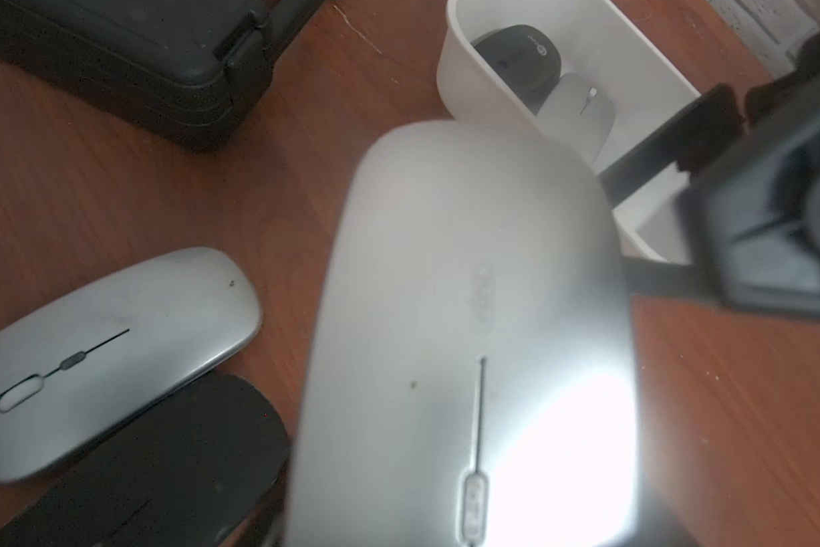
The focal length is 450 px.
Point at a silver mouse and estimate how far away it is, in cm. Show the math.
Location: (129, 336)
Edges: (64, 296), (132, 414)
Span in the image = √((132 - 64)² + (414 - 296)²) = 136 px
True span ≈ 5.5 cm
Depth = focal length · true span / span in the image = 450 · 5.5 / 136 = 18.2 cm
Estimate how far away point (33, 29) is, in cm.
20.7
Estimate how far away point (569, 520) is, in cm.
6.2
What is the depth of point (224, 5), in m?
0.228
